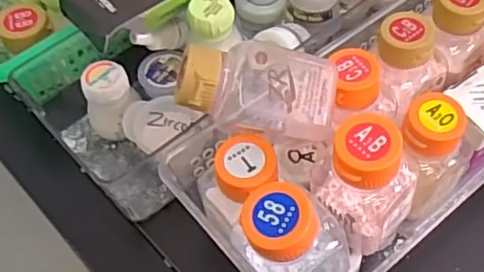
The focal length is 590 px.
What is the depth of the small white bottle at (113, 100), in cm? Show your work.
Edge pixels: (110, 60), (110, 140)
Real size ≈ 4.7 cm
Size in the image = 140 - 60 = 80 px
Depth = focal length · real size / size in the image = 590 · 4.7 / 80 = 34.7 cm
